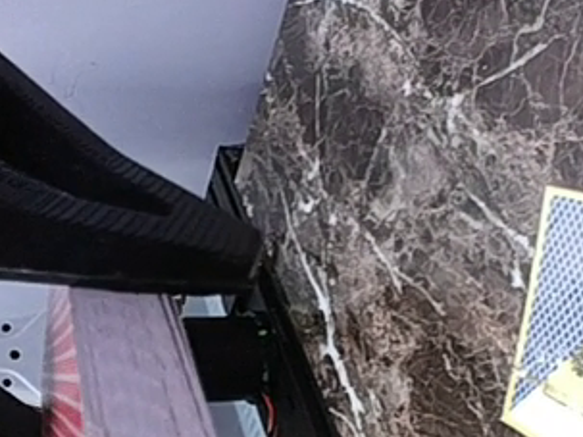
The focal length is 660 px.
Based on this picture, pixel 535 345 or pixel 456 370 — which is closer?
pixel 535 345

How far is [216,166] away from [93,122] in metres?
0.125

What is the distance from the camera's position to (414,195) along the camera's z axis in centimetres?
33.0

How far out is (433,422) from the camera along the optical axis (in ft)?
0.999

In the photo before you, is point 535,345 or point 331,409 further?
point 331,409

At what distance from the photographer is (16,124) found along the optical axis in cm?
11.6

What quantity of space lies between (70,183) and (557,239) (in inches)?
6.54

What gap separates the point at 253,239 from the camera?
102mm

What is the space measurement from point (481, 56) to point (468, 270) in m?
0.096

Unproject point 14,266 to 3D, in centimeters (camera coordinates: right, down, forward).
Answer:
(-3.8, 0.7, 8.5)

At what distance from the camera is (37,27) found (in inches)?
19.21

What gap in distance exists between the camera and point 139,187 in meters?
0.107

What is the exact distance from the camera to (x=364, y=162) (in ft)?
1.235

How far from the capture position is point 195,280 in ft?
0.308

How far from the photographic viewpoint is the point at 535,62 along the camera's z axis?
0.252 m

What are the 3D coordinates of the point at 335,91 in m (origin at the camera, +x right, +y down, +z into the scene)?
(0.028, -0.080, 0.410)

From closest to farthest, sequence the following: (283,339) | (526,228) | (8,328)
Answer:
(526,228) → (8,328) → (283,339)

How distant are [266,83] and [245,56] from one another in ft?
0.194

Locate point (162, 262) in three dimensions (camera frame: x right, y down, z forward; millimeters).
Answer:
(-18, 6, 92)

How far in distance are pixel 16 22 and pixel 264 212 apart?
25.2 centimetres

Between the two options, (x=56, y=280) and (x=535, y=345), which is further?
(x=535, y=345)

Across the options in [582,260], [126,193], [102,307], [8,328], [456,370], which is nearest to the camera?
[102,307]

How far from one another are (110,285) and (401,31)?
11.40 inches
